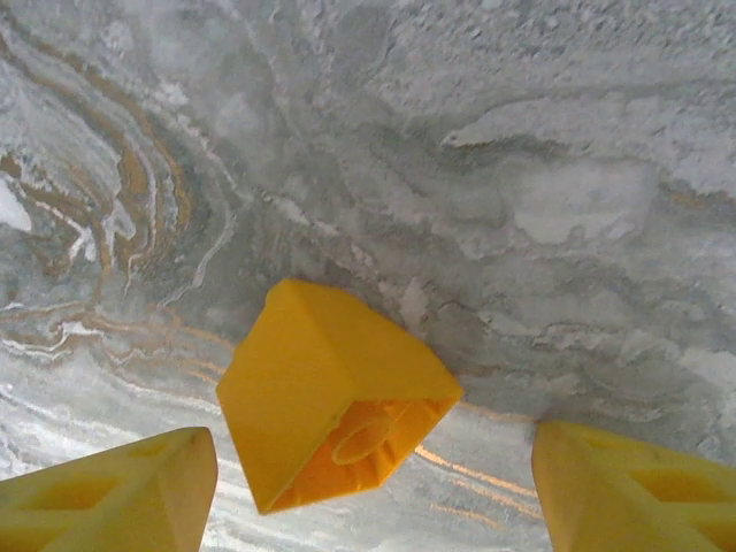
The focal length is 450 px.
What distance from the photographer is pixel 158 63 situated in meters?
0.090

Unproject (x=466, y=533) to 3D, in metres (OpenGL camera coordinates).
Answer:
(0.024, -0.063, -0.109)

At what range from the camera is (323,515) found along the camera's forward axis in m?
0.115

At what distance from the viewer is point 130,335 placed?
0.362ft

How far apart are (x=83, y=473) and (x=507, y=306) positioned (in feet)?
0.264

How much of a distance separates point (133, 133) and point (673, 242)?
110 millimetres

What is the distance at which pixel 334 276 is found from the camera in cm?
9.6

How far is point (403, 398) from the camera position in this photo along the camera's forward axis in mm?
77

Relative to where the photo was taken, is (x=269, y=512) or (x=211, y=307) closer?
(x=269, y=512)

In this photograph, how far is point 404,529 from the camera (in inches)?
4.41

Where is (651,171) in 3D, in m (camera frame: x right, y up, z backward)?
(0.050, 0.019, -0.079)

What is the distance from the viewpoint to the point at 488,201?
0.282 ft

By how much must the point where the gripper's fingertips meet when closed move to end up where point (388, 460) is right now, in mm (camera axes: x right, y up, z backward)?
(3, -4, -2)

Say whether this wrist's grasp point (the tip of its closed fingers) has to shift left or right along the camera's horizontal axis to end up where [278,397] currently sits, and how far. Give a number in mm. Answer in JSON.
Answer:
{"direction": "left", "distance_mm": 17}

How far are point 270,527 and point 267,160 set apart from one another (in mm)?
95

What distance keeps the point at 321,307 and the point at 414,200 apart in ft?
0.091

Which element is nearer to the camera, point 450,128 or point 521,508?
point 450,128

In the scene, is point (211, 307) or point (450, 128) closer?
point (450, 128)

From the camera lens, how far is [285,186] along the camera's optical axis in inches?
3.64

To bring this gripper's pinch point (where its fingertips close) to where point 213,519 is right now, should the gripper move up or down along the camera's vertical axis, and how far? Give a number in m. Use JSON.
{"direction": "down", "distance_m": 0.032}

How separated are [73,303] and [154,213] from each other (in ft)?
0.115

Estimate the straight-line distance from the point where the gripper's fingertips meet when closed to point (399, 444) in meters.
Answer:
0.005

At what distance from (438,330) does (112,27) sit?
0.091m

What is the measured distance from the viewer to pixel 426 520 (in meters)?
0.110

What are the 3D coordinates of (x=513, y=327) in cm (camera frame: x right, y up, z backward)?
(3.0, -1.0, -9.2)
